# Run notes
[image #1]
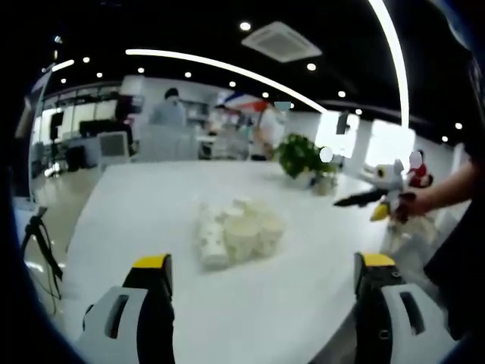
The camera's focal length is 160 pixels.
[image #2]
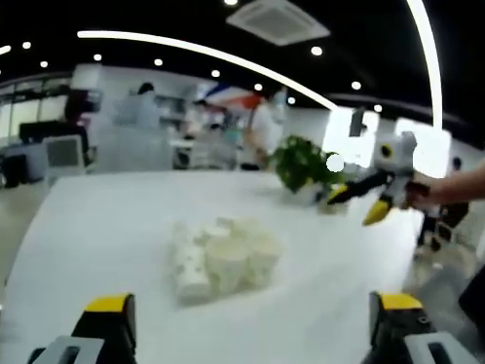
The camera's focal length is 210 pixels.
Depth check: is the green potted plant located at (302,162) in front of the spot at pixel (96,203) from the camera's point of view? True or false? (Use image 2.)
false
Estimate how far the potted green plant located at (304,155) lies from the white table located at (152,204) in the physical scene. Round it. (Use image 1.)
about 74 cm
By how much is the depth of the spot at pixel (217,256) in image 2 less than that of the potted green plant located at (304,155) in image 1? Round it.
52 cm
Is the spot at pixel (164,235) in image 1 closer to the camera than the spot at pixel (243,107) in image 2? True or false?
true
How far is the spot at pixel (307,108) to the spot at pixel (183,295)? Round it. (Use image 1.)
about 691 cm
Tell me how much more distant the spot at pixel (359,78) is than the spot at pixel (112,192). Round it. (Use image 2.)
about 293 cm
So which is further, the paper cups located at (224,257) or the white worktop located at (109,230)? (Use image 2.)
the white worktop
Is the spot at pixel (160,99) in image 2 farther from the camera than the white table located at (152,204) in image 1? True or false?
true
